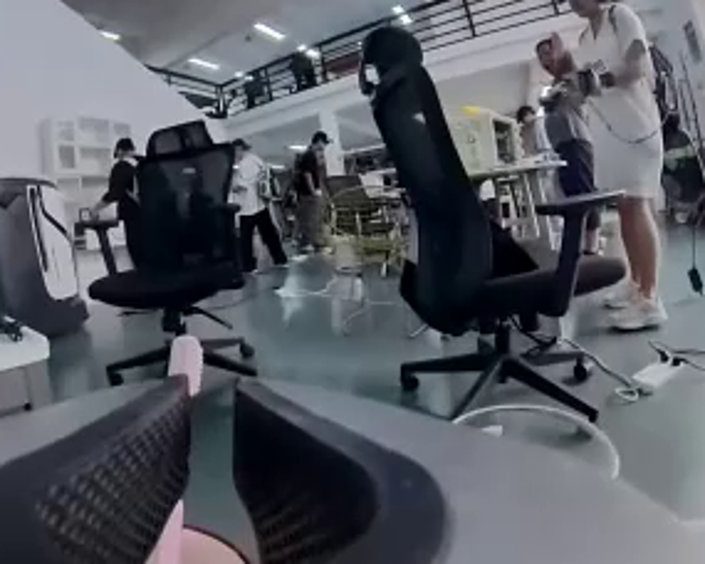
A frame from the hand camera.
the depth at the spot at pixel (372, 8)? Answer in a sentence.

Measured from the camera, the spot at pixel (372, 8) is 6.665 metres away.

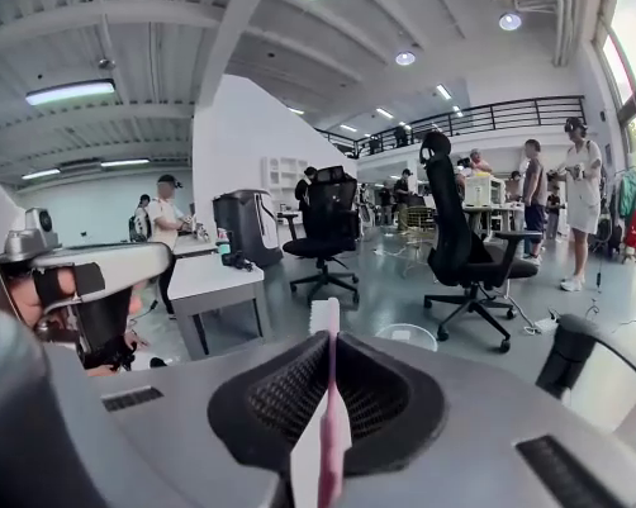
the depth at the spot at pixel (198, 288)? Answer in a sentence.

Measured from the camera, the spot at pixel (198, 288) is 0.767 metres away.

